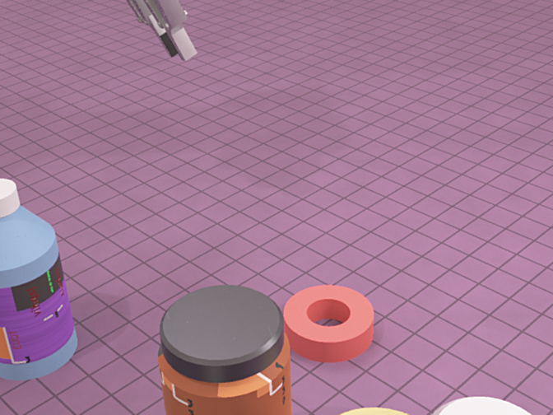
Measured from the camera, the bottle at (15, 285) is 0.53 metres away.
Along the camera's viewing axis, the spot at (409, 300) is 0.63 metres out.
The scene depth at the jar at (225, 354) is 0.39 metres.
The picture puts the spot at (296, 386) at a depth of 0.56 metres.
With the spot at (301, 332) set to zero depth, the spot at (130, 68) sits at 0.49 metres.
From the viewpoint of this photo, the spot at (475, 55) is 1.06 metres away.
